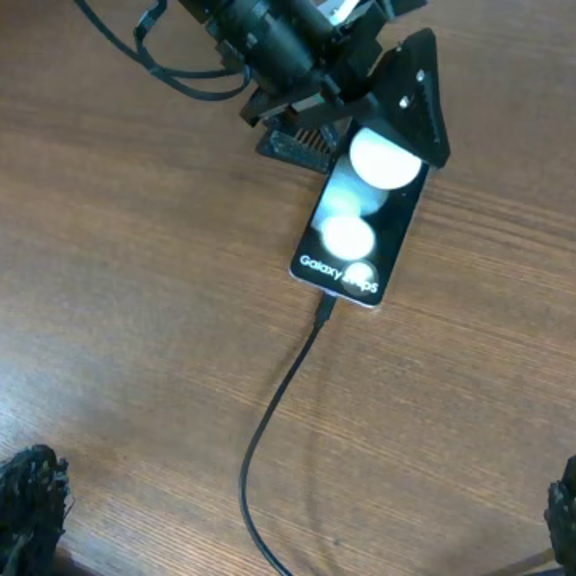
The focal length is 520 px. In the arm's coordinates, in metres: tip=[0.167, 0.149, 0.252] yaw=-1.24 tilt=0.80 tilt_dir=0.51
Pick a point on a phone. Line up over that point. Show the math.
Phone: at (356, 231)
Spot straight below the gripper: (388, 479)
Offset right in the picture ≈ -0.016 m
Offset up in the picture ≈ 0.177 m
Picture right, in the arm's axes = (cos(yaw), sin(yaw)) = (cos(-1.24), sin(-1.24)) = (0.325, -0.946)
Picture up, in the arm's axes = (-sin(yaw), cos(yaw)) = (0.946, 0.325)
Move = offset right · picture right + offset up · picture up = -0.016 · (0.325, -0.946) + 0.177 · (0.946, 0.325) = (0.162, 0.073) m
Target = tip + move = (0.167, 0.149) + (0.162, 0.073) = (0.329, 0.222) m
Distance to move = √(0.162² + 0.073²) = 0.178 m
Already lined up (within 0.02 m)? 0.178 ≥ 0.02, so no
